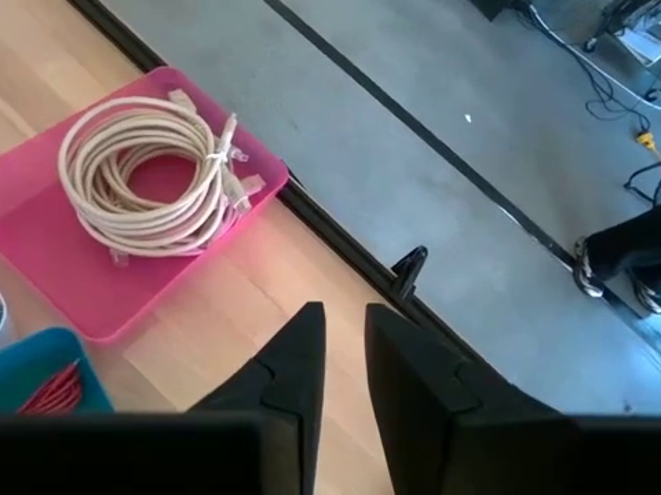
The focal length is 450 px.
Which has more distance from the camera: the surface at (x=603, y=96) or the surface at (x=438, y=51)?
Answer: The surface at (x=603, y=96)
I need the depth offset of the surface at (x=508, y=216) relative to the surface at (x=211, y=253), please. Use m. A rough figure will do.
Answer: ~1.5 metres
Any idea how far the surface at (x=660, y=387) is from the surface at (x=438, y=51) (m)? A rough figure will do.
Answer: ~1.8 metres
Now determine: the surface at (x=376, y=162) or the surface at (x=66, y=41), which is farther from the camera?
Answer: The surface at (x=376, y=162)
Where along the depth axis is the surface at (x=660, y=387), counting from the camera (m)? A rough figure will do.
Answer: ~1.9 metres
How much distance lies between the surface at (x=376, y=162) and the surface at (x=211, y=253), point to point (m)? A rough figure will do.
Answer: ~1.4 metres
